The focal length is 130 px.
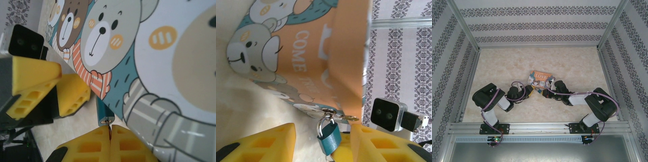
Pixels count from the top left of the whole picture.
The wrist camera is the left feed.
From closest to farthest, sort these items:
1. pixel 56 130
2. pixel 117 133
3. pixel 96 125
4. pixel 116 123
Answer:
1. pixel 117 133
2. pixel 116 123
3. pixel 96 125
4. pixel 56 130

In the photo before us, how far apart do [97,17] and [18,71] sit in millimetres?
76

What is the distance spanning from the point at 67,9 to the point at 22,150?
0.404 meters

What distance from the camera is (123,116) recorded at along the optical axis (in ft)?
0.175

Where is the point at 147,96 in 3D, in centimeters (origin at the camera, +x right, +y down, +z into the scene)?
(1.4, 0.5, 4.9)

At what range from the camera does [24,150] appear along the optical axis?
1.183ft

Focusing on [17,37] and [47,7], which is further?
[47,7]

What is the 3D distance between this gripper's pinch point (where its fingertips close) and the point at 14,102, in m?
0.078

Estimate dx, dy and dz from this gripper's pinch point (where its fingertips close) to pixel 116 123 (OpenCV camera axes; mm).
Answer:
(8, 11, 57)

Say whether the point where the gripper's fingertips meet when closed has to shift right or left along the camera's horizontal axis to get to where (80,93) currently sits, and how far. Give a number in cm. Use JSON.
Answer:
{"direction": "left", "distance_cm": 3.2}

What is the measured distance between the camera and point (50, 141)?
297mm

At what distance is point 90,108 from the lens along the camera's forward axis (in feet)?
0.632

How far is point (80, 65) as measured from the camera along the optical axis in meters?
0.082

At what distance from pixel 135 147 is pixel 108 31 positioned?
6.3cm

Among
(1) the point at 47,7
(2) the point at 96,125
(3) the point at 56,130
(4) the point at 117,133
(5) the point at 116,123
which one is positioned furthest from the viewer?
(1) the point at 47,7

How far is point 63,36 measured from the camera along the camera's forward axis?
106mm

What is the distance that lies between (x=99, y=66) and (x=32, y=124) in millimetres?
130

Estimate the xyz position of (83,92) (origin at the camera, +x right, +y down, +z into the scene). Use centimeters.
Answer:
(-2.8, 1.2, 15.2)

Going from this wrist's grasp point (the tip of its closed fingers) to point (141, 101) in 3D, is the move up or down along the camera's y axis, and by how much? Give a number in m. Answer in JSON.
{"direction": "up", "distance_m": 0.028}

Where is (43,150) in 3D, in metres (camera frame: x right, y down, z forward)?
(-0.160, 0.168, 0.325)

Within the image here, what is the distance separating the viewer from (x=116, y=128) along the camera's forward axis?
8.3 centimetres

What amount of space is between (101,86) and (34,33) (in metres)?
0.169

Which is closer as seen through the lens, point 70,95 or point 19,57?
point 19,57

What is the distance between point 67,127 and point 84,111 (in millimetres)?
66

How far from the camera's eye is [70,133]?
9.11 inches

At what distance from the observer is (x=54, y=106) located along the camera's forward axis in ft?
0.569

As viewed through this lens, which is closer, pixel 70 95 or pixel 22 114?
pixel 22 114
